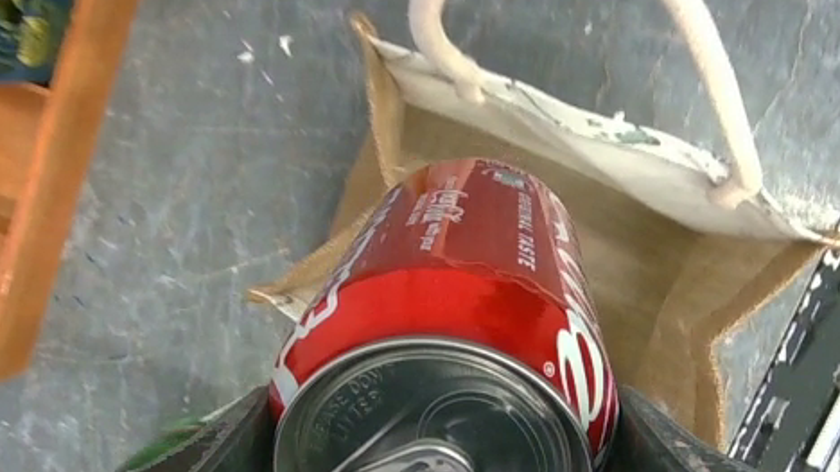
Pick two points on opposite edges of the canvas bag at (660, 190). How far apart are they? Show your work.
Physical size ≈ 19.1 cm
Edges: (367, 80), (821, 250)
Size in the image = √((821 - 367)² + (250 - 80)²) = 485 px
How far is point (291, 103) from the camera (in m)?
0.418
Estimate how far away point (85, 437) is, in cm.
44.7
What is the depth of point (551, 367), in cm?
11.1
